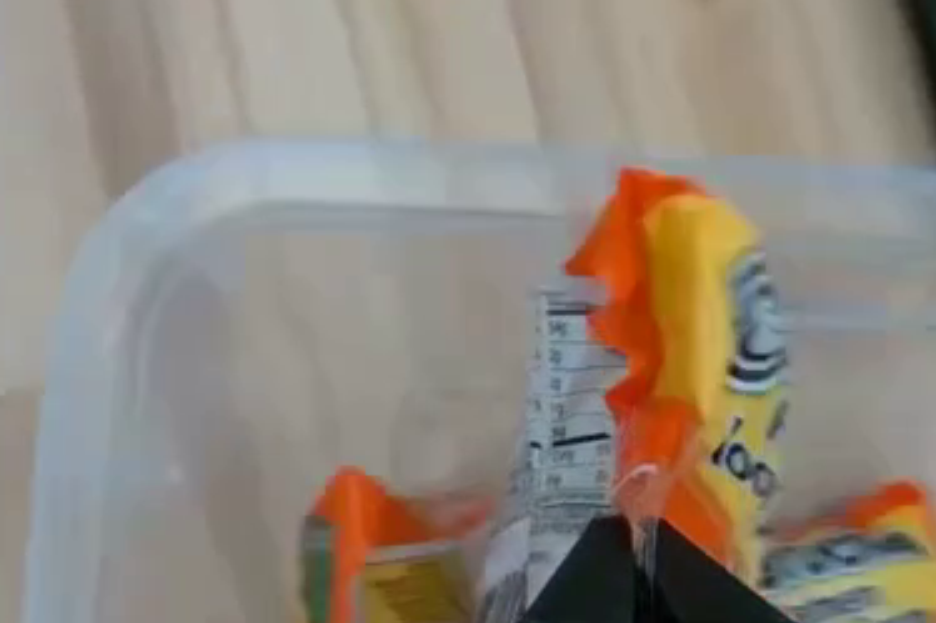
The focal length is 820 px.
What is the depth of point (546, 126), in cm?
27.6
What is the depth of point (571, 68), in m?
0.28
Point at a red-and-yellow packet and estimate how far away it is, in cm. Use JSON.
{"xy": [691, 319], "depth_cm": 11.4}
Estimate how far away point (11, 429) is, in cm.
26.2
